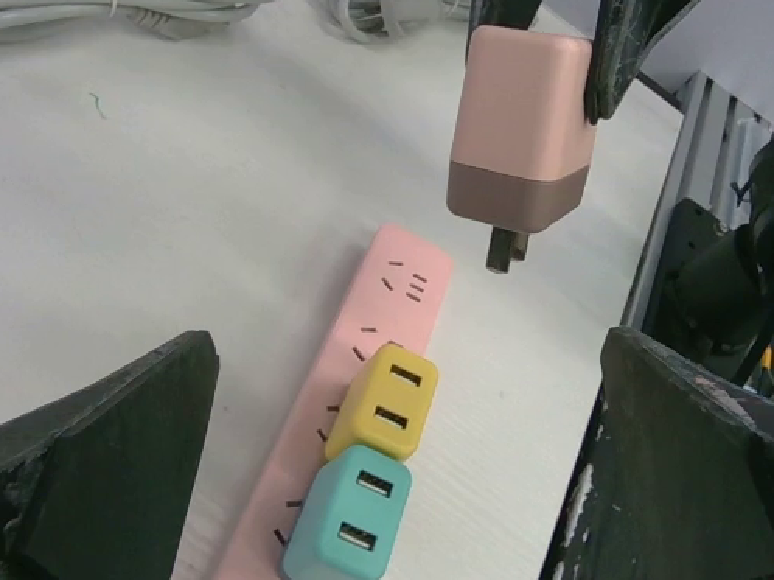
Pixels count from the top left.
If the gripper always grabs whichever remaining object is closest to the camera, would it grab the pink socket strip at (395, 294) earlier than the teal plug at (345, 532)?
No.
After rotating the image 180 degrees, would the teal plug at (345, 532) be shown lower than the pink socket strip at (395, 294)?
No.
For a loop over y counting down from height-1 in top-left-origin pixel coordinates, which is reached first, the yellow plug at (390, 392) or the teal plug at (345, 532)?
The teal plug.
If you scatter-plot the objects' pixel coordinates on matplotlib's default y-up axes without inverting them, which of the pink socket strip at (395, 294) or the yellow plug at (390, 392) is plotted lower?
The pink socket strip.
